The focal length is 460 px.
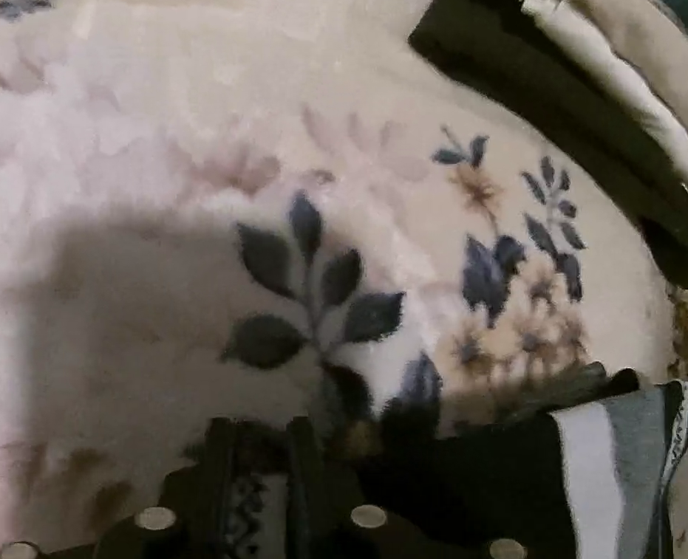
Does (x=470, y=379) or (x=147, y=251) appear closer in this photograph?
(x=147, y=251)

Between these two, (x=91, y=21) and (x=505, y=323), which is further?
(x=505, y=323)

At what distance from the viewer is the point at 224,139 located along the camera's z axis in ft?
0.477

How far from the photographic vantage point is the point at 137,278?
121mm

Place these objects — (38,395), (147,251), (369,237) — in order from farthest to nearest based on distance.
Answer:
(369,237) → (147,251) → (38,395)

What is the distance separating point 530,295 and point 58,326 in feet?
0.617

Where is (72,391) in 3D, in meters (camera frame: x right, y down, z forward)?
(-0.073, 0.030, 0.104)

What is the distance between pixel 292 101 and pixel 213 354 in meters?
0.099

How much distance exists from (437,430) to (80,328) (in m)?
0.124

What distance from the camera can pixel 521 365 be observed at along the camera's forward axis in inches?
7.21

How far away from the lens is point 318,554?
0.072m

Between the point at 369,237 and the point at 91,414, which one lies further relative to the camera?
the point at 369,237

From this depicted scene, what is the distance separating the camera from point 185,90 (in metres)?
0.144

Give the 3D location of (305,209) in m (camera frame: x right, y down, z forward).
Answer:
(-0.013, -0.024, 0.152)

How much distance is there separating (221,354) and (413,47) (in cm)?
17.9

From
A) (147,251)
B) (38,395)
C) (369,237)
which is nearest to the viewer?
(38,395)

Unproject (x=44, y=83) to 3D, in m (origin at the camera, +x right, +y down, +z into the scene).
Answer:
(-0.099, -0.071, 0.121)

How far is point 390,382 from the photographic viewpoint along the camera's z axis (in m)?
0.151

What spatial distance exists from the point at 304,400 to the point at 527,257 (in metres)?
0.128

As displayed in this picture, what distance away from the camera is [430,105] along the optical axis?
199 millimetres

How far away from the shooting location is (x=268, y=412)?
0.129 m

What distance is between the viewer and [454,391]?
6.40 inches

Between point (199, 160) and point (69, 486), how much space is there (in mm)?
108
